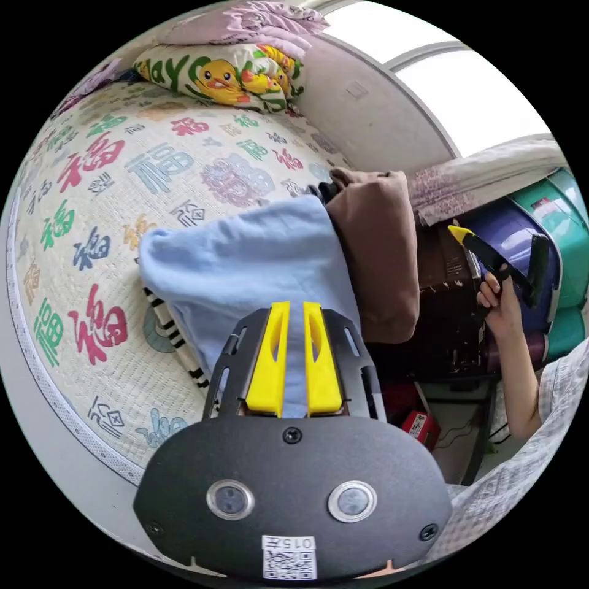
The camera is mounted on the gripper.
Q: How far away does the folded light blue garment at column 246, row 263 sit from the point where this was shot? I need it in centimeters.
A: 23.8 cm or so.
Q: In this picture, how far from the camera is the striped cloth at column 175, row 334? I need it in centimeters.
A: The striped cloth at column 175, row 334 sits about 24.4 cm away.
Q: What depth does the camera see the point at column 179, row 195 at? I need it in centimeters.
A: I'd say 28.9 cm.
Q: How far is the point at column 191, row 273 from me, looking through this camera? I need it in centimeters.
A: About 20.1 cm from the camera.
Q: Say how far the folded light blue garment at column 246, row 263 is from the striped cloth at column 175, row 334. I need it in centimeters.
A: Roughly 17.1 cm in a straight line.
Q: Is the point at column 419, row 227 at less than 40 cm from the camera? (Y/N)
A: N
